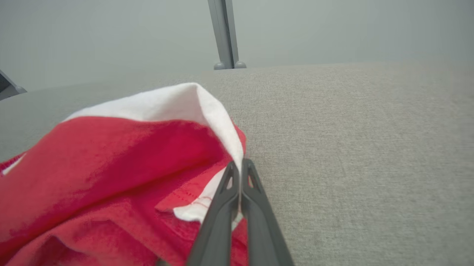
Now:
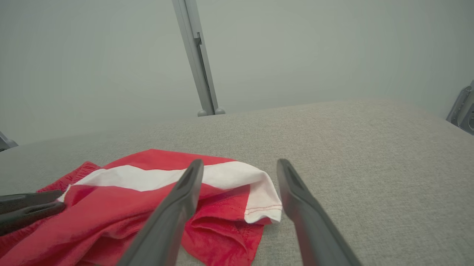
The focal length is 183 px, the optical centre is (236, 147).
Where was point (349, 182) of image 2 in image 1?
[434, 189]
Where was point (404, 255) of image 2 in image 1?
out of view
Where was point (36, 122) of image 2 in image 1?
[42, 68]
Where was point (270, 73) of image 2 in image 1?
[309, 18]
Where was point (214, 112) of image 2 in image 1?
[233, 65]
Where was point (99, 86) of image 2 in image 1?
[102, 27]
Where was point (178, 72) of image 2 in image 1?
[193, 12]
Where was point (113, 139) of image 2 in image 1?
[113, 92]
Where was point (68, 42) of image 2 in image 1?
out of view
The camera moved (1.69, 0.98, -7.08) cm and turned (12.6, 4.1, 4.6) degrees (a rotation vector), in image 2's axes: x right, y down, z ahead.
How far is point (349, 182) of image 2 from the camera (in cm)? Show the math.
Match in image 1: (434, 189)
Lens distortion: too large to triangulate
Estimated depth ≈ 20.5 cm
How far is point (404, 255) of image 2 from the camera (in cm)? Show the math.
Match in image 1: out of view, so can't triangulate
Estimated depth ≈ 14.1 cm
